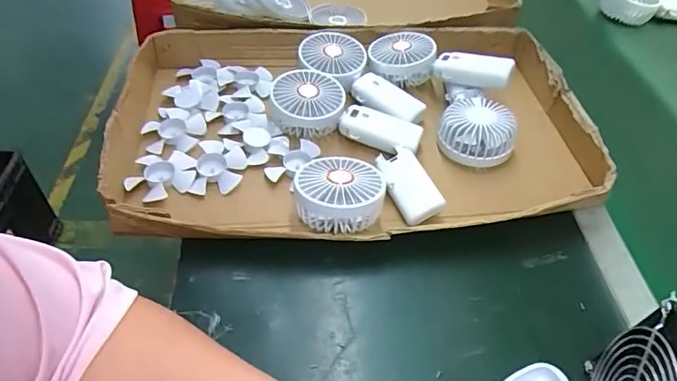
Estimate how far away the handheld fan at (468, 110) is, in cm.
55.6
